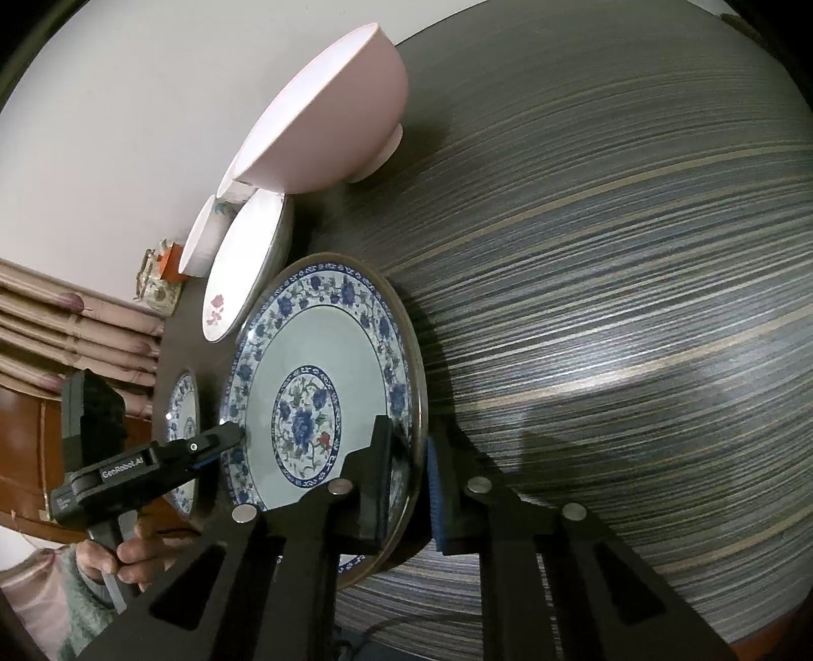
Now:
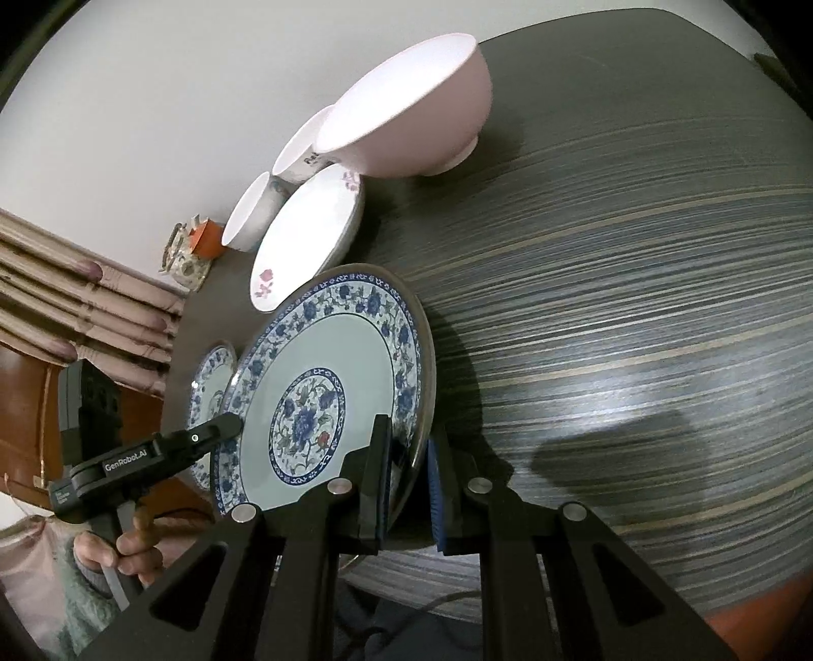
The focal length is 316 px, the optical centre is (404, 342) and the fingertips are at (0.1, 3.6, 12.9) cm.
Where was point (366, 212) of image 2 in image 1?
[297, 229]
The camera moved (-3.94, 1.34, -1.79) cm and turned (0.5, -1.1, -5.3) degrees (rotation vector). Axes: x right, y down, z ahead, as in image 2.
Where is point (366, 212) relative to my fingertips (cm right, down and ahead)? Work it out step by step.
Match in image 1: (297, 229)
Lens distortion: too large to triangulate
Estimated depth: about 27.2 cm
Right of the camera: about -3.5 cm
Down from the camera: about -12.0 cm
From the fingertips = (right, down, depth) - fingertips = (-3.5, -12.0, 27.2) - (0.1, 3.6, 12.9) = (-3.6, -15.6, 14.3) cm
Between the fingers? no
